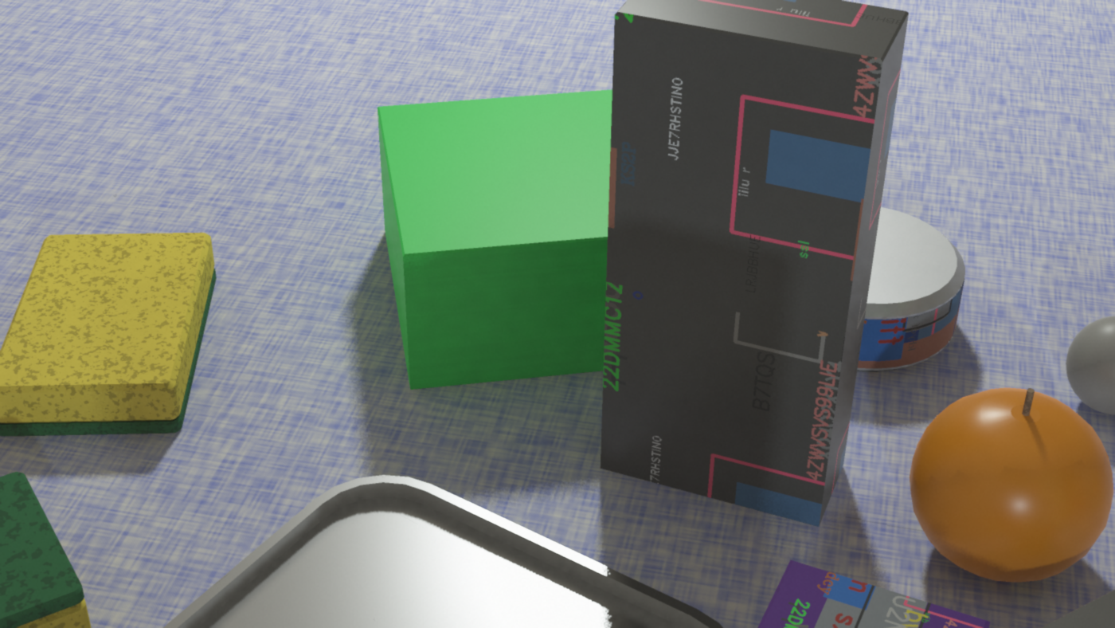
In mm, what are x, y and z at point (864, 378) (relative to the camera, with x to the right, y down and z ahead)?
(128, 27, 679)

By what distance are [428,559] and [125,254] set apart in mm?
218

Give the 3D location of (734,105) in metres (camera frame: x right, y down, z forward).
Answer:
(0.057, -0.067, 0.521)

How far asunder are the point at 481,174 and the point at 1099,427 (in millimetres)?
271

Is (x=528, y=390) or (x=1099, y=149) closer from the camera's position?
(x=528, y=390)

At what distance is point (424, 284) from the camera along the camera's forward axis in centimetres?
64.0

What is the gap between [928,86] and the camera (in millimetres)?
893

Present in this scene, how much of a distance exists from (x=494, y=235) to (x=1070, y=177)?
0.331 m

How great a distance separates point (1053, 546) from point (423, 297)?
254mm

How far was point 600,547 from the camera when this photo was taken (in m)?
0.595

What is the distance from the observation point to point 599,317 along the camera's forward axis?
2.179ft

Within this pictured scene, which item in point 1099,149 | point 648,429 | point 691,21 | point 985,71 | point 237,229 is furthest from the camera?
point 985,71

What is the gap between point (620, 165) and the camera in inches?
21.66

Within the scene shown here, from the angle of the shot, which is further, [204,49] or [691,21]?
[204,49]

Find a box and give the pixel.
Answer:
(743, 241)

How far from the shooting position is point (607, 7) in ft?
3.190

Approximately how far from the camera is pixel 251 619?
560mm

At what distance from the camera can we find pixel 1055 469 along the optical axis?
545mm
